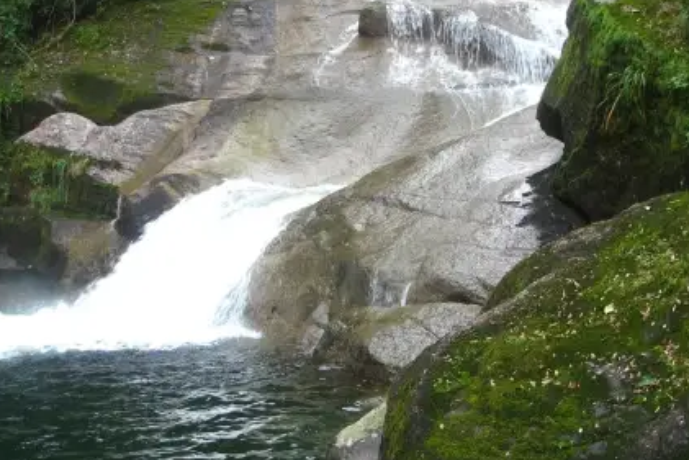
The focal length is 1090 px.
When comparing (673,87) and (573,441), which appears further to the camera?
(673,87)

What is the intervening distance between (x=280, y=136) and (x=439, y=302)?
565 centimetres

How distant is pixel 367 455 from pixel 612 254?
1777 millimetres

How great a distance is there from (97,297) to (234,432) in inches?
210

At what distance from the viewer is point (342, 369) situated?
9.36 m

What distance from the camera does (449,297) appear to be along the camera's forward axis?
9690mm

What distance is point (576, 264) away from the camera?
6.01 metres

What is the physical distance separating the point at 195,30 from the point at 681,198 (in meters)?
11.8

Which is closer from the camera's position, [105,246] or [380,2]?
[105,246]

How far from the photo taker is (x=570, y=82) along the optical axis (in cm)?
945

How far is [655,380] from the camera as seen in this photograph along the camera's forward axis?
4.86 metres

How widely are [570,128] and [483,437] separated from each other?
4.93 metres

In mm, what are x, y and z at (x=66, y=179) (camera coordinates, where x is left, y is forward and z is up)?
(3582, 13908, 653)

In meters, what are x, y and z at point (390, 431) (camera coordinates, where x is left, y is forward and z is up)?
(-0.23, 5.51, -1.01)

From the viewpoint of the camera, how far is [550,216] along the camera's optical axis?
1007cm

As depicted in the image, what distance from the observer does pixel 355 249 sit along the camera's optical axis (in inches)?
428

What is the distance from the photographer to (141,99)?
15346mm

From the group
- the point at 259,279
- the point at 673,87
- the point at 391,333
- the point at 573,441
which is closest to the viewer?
the point at 573,441

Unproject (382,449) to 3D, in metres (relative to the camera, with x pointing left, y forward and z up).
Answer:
(-0.19, 5.57, -1.11)

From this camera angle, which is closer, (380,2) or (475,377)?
(475,377)

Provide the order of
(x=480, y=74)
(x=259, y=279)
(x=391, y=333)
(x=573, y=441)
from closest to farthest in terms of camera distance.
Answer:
(x=573, y=441) → (x=391, y=333) → (x=259, y=279) → (x=480, y=74)

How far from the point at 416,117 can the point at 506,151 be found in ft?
10.4

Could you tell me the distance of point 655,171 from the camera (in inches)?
330
